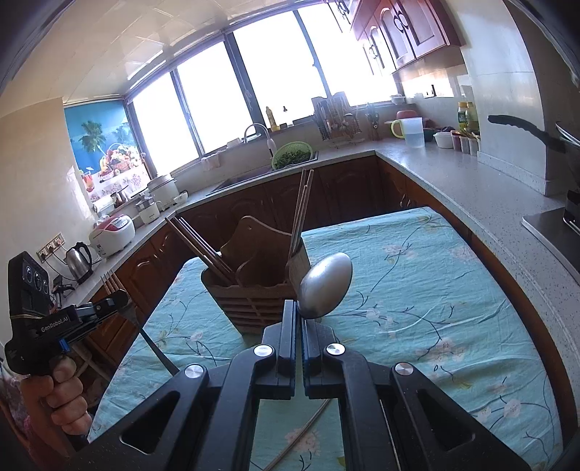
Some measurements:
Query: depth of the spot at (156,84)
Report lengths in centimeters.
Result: 144.2 cm.
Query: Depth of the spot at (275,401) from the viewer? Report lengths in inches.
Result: 9.1 in.
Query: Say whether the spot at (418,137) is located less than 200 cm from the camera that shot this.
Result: Yes.
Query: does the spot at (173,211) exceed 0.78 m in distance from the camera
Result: Yes.
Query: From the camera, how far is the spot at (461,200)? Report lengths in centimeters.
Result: 38.1 cm.
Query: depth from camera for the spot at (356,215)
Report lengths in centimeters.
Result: 127.3 cm.
